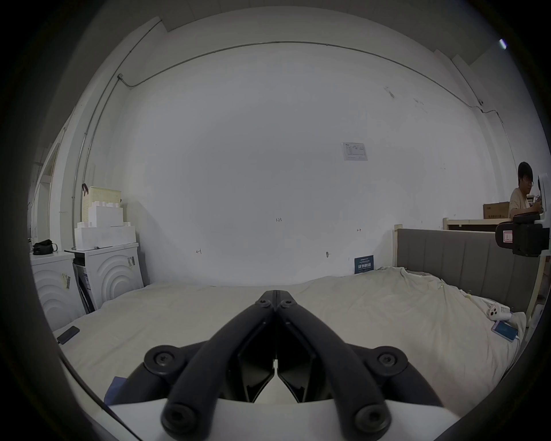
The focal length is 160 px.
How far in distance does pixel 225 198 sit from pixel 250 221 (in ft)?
0.829

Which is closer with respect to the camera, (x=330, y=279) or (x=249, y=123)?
(x=330, y=279)

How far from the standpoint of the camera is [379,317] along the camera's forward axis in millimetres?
507

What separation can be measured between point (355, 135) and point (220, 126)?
1.154m

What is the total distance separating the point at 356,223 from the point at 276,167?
2.426 feet

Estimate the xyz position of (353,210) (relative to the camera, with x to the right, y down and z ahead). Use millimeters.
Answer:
(591, -77, 1149)

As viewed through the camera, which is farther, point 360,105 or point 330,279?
point 360,105

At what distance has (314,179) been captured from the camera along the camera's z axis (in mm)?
1157

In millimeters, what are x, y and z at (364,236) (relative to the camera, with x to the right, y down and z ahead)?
(683, 118, 1143)

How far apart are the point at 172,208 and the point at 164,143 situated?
661 mm

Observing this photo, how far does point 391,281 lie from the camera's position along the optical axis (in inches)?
31.18

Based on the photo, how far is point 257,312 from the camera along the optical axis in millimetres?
82

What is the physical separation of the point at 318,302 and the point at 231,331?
32.04 inches

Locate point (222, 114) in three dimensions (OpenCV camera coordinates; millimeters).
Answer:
(-467, -928, 1176)

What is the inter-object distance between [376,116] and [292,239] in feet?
4.618

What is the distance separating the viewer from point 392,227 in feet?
3.734

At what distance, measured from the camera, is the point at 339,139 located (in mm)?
1156

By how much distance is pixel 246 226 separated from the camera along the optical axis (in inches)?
45.70

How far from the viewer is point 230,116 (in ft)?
3.852

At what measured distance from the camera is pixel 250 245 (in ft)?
3.796

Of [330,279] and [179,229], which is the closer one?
[330,279]
